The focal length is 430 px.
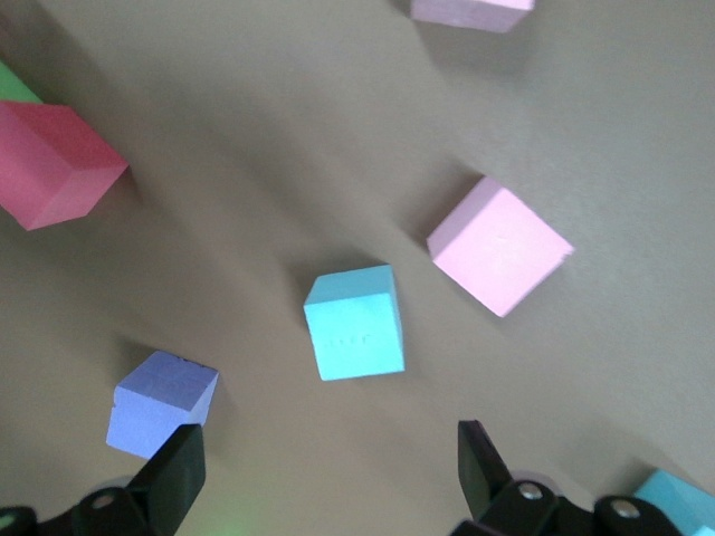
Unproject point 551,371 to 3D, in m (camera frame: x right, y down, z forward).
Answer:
(0.155, 0.083, 0.350)

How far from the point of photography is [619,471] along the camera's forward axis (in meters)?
0.372

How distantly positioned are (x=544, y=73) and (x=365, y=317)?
0.201m

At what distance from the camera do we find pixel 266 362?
14.58 inches

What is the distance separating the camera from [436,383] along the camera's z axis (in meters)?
0.362

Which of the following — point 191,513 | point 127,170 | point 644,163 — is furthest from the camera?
point 191,513

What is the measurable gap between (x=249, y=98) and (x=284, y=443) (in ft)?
0.968

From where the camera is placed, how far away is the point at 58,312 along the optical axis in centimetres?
37.3

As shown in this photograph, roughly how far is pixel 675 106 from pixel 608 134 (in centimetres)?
4.3

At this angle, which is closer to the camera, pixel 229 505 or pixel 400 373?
pixel 400 373

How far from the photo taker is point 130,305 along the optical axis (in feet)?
1.197

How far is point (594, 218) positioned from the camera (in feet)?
1.020

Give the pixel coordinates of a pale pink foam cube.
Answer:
(469,12)

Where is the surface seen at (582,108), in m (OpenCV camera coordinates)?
(0.150, -0.109, 0.289)

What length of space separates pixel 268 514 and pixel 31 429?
0.244m

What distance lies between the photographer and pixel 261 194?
12.88 inches

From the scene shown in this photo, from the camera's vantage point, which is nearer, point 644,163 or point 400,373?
point 644,163

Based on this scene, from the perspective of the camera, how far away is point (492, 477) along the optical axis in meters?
0.114
